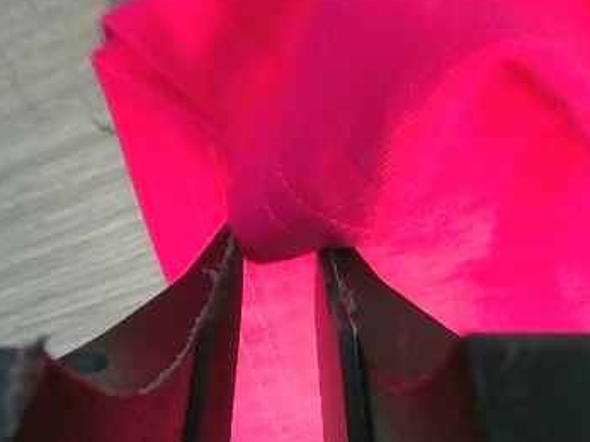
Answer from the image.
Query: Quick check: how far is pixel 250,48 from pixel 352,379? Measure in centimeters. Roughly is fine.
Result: 10
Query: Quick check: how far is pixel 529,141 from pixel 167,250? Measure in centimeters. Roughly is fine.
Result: 9
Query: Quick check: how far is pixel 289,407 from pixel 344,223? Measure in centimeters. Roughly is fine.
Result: 9
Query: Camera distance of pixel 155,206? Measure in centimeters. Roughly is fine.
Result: 17
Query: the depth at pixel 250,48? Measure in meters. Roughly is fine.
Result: 0.14
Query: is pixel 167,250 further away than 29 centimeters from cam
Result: no
